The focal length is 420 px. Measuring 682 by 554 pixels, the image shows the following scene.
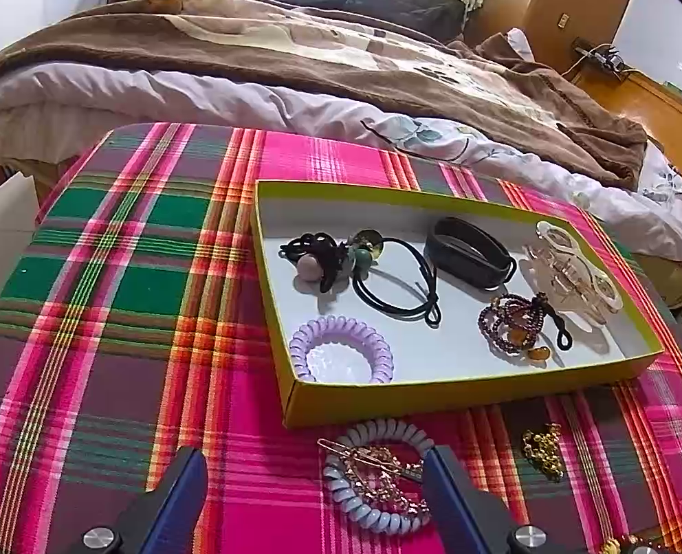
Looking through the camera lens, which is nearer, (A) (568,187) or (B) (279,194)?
(B) (279,194)

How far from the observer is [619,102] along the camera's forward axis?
1.615 m

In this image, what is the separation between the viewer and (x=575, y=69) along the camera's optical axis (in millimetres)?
1828

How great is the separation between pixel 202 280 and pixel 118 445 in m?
0.105

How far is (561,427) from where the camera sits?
0.694 ft

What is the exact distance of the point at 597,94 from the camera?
1.747 meters

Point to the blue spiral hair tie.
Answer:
[378, 484]

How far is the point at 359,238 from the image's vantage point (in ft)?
0.859

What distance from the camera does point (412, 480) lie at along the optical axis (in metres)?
0.161

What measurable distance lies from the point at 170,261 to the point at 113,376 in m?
0.083

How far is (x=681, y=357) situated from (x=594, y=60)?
2.079 m

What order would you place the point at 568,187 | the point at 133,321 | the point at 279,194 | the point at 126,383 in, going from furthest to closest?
the point at 568,187
the point at 279,194
the point at 133,321
the point at 126,383

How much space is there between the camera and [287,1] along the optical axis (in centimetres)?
223.0

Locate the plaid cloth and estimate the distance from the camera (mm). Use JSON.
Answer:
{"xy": [117, 343], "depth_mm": 180}

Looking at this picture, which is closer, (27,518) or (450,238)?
(27,518)

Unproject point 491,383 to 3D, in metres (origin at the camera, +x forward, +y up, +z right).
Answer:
(0.183, -0.047, 0.071)

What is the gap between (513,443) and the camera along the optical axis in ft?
0.642

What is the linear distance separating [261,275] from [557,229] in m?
0.240

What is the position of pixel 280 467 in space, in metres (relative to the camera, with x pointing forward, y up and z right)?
(0.158, -0.077, -0.024)
